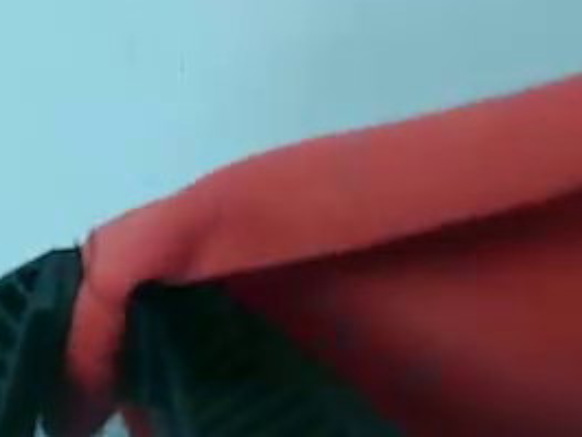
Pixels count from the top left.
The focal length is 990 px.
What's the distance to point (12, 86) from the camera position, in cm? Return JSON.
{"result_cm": 47.2}
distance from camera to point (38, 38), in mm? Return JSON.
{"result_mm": 462}
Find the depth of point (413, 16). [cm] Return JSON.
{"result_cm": 51.8}
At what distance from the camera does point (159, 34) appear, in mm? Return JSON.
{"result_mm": 479}
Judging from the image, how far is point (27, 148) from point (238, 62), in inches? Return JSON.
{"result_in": 4.6}
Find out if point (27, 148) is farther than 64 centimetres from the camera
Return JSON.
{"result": false}
